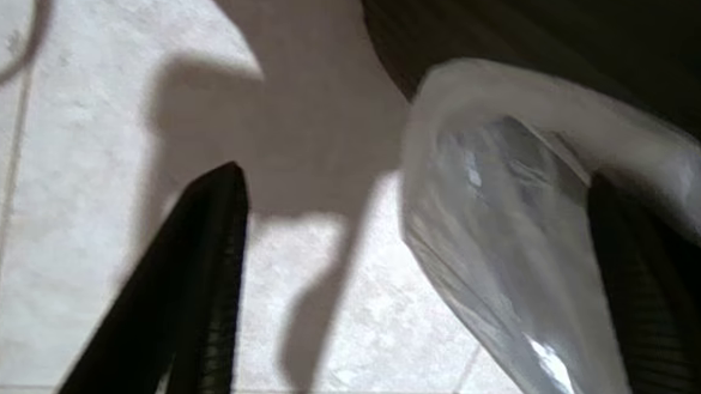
Q: How far is pixel column 20, row 164 from me, looking through this camera?
(a) 36.9 centimeters
(b) 71.7 centimeters
(c) 19.0 centimeters
A: a
Q: How far is pixel column 279, row 14 from me, looking through this camera?
(a) 55.5 centimeters
(b) 81.5 centimeters
(c) 25.7 centimeters
(d) 37.8 centimeters
A: d
Q: How far is pixel column 463, row 350 from me, looking through this camera?
(a) 80.0 centimeters
(b) 53.7 centimeters
A: b
Q: How far is pixel column 149, row 38 from me, looking through this camera?
(a) 36.2 centimeters
(b) 16.6 centimeters
A: a
